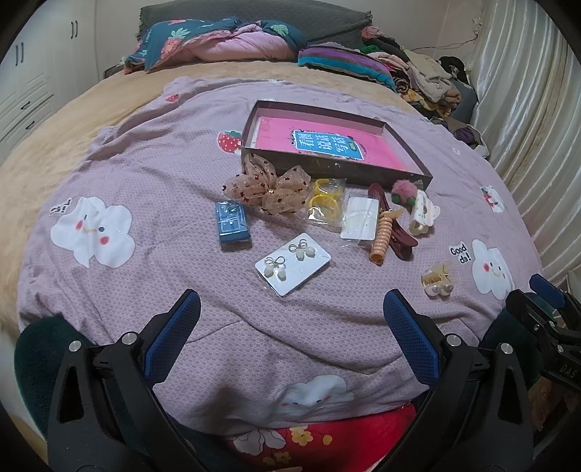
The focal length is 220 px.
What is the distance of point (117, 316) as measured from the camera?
15.1 centimetres

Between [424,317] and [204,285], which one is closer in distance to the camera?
[424,317]

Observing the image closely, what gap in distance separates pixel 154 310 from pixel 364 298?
0.198 meters

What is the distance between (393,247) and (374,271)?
0.162ft

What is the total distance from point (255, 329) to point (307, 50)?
4.622 feet

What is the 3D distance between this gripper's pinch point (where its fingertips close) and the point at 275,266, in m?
0.072

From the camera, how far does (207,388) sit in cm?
13.8

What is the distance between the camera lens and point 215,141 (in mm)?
337

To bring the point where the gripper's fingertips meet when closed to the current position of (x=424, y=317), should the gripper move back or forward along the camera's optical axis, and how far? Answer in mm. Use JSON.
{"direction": "back", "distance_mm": 52}

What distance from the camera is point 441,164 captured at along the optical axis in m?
0.431

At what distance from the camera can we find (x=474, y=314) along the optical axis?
214mm

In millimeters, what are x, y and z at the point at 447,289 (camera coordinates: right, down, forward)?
(189, 69, 213)

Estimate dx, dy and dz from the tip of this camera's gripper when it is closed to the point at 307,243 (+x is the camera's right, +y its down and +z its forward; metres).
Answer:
(0.017, -0.023, 0.090)

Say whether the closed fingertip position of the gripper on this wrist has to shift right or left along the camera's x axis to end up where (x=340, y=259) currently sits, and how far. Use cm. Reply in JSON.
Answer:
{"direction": "right", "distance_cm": 5.2}

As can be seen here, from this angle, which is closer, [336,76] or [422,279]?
[422,279]

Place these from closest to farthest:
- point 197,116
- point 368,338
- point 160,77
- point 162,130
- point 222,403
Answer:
point 222,403 < point 368,338 < point 162,130 < point 197,116 < point 160,77

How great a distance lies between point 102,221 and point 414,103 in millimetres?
2006

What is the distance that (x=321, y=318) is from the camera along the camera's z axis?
7.27 inches

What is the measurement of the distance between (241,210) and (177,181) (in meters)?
0.117

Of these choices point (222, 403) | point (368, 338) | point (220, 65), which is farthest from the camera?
point (220, 65)

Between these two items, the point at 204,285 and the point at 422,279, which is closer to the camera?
the point at 204,285

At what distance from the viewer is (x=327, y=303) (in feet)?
0.630

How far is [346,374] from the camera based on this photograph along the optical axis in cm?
17.5

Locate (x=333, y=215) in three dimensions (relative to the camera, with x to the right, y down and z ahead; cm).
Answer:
(5.1, -1.8, 25.9)

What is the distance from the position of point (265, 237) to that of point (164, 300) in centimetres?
12.1

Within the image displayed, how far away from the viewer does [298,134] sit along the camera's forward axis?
1.297ft

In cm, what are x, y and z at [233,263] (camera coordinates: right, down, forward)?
(-5.4, 3.1, 20.9)
